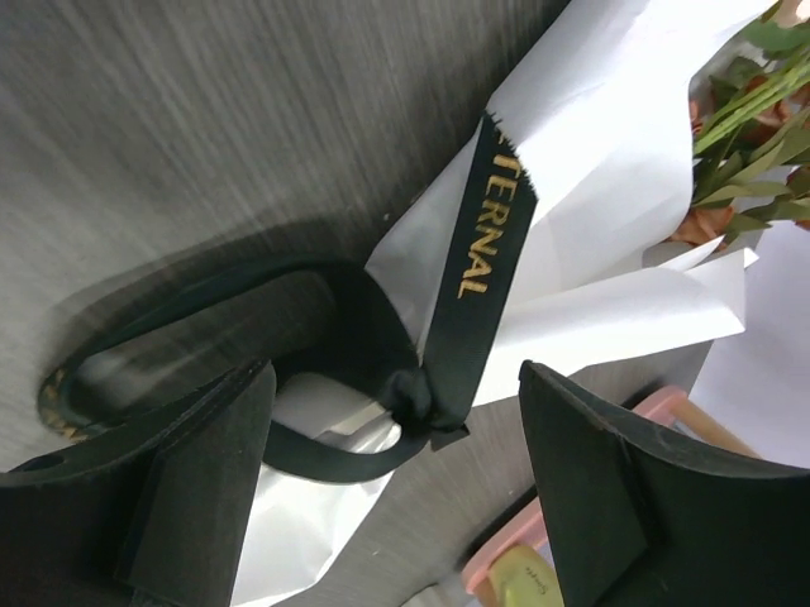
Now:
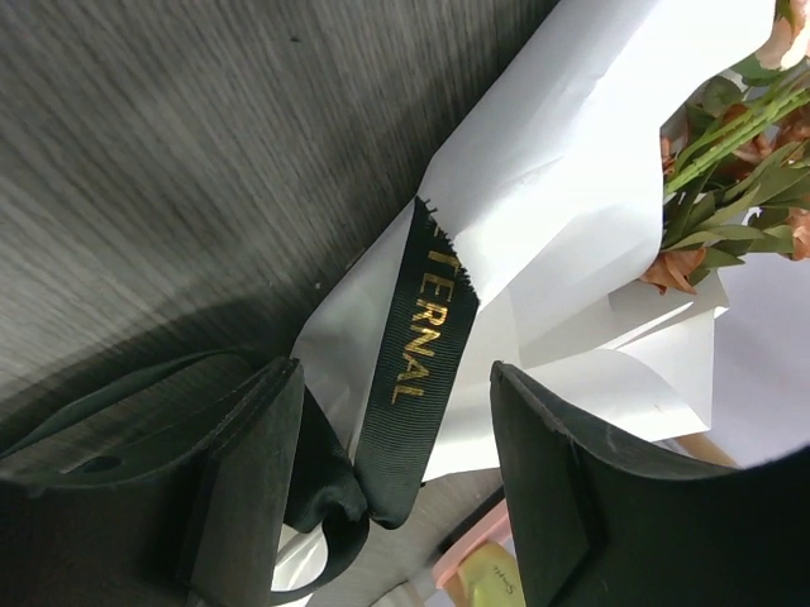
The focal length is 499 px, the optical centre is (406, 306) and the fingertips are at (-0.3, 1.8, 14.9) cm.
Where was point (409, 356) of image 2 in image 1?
[475, 254]
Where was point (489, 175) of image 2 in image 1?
[544, 96]
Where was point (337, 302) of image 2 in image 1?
[405, 225]
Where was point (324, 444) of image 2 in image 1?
[397, 339]
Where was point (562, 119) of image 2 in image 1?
[607, 49]
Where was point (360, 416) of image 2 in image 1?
[427, 317]
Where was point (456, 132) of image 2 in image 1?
[515, 69]
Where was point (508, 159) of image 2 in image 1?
[560, 83]
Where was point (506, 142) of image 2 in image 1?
[559, 70]
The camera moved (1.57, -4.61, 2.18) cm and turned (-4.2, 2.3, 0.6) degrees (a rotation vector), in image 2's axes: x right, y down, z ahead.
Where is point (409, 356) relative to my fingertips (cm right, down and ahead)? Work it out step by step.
Same point in image 1: (475, 254)
Lens distortion: small
With the camera's turn undone = (475, 254) rotated by (4.2, -2.3, -0.6) degrees = (455, 216)
Shift in y = 216 - 356 = -140 px
Pixels from centre = 216 - 306 = -90 px
Depth = (focal length * move down - pixels from centre * move ahead) / shift = (499 * (-4.61) - (-90) * 2.18) / (-140) = (-2300.39 - (-196.2)) / (-140) = -2104.19 / (-140) = 15.0 cm
Right of the camera = (x - centre x) * depth / focal length = (409 - 406) * 15.0 / 499 = 0.1 cm
Down from the camera = (y - centre y) * depth / focal length = (356 - 306) * 15.0 / 499 = 1.5 cm
From the fingertips = (right, down, depth) - fingertips = (0.1, 1.5, 15.0) - (-0.3, 1.8, 14.9) = (0.4, -0.3, 0.1) cm
Between the fingers? yes
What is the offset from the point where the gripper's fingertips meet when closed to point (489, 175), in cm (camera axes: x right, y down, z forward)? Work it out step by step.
Same point in image 1: (544, 96)
Lens distortion: small
With the camera's turn undone = (544, 96) rotated by (4.2, -2.3, -0.6) degrees = (525, 53)
Shift in y = 53 - 175 = -122 px
Pixels from centre = 53 - 306 = -253 px
Depth = (focal length * move down - pixels from centre * move ahead) / shift = (499 * (-4.61) - (-253) * 2.18) / (-122) = (-2300.39 - (-551.54)) / (-122) = -1748.85 / (-122) = 14.3 cm
Right of the camera = (x - centre x) * depth / focal length = (489 - 406) * 14.3 / 499 = 2.4 cm
Down from the camera = (y - centre y) * depth / focal length = (175 - 306) * 14.3 / 499 = -3.8 cm
From the fingertips = (right, down, depth) - fingertips = (2.4, -3.8, 14.3) - (-0.3, 1.8, 14.9) = (2.7, -5.6, -0.6) cm
Between the fingers? no
